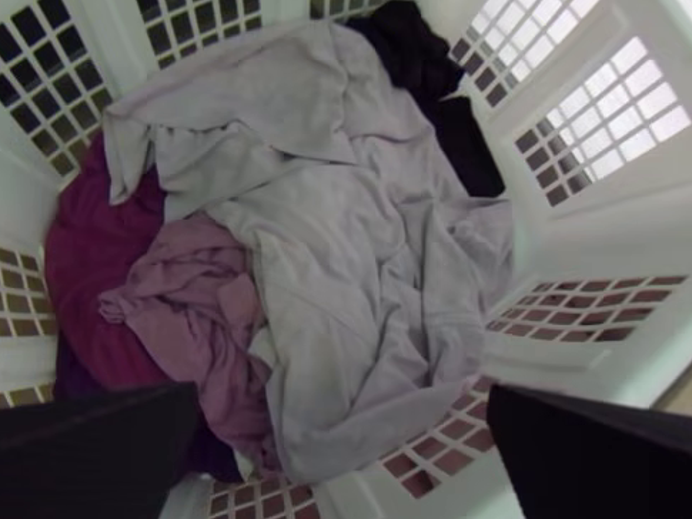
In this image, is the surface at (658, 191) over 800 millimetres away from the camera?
no

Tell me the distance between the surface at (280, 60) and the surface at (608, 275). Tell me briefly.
Estimated: 335 millimetres.

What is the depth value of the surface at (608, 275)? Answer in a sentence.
It's about 354 millimetres away.

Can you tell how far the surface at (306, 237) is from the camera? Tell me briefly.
359 millimetres, roughly.

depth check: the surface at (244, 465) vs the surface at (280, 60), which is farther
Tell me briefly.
the surface at (280, 60)

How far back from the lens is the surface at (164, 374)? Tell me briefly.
Estimated at 326 millimetres.

